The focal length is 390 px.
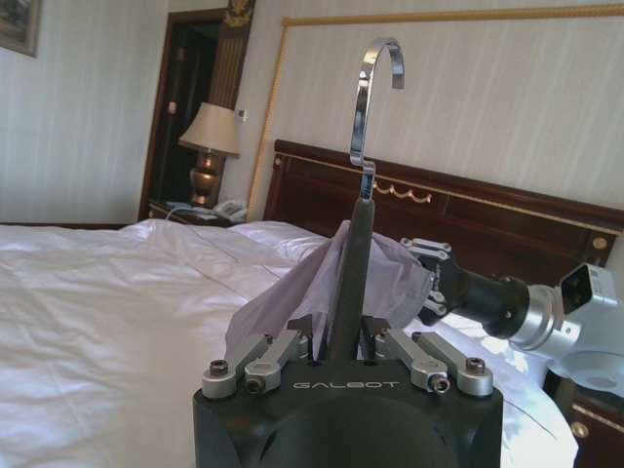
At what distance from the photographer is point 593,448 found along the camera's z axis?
1.18 m

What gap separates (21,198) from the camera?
10.203 feet

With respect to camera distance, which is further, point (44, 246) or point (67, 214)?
point (67, 214)

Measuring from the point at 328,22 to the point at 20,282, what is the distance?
221.9 cm

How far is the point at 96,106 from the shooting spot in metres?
3.31

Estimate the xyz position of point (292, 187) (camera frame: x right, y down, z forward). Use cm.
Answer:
(-14.7, -34.5, 256.0)

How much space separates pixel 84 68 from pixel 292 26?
1850 mm

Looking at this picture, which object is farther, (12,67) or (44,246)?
(12,67)

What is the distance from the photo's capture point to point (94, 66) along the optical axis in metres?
3.21

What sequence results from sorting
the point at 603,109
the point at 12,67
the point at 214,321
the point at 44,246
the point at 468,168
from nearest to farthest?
the point at 214,321 → the point at 44,246 → the point at 603,109 → the point at 468,168 → the point at 12,67

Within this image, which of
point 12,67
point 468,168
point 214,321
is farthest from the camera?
point 12,67

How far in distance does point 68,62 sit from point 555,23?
11.105 feet

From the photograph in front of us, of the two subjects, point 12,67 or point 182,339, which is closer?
point 182,339

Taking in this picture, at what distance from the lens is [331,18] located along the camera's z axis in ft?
7.88

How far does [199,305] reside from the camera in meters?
1.15

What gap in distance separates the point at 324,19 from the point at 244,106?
860mm

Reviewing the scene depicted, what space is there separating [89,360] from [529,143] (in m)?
1.88

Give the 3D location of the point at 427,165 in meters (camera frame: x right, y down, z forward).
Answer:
(0.606, -0.397, 2.049)

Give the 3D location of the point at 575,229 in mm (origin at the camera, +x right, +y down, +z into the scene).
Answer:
(1107, -42, 1613)

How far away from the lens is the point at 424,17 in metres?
2.04

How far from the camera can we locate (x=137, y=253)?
154.4cm

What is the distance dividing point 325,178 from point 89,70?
2357 millimetres

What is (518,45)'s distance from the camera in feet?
5.83
